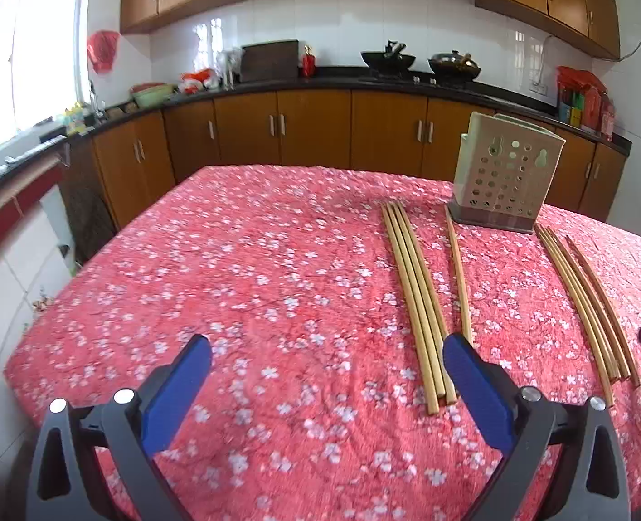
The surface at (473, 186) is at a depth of 29.8 cm.
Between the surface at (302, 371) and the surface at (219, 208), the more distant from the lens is the surface at (219, 208).
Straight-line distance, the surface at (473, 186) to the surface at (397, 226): 11.2 cm.
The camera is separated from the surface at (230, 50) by 148.4 cm.
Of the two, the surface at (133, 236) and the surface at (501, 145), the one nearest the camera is the surface at (501, 145).
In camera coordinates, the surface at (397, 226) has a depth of 31.2 cm.
